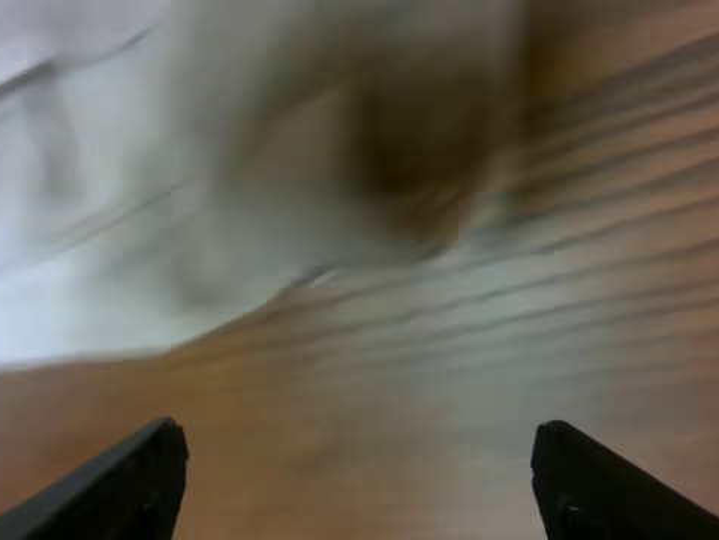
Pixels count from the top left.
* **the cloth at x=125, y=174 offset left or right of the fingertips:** left 5.3 centimetres
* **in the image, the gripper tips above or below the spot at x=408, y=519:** above
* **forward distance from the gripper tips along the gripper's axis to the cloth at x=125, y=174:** 3.6 centimetres
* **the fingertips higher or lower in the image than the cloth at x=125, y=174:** lower
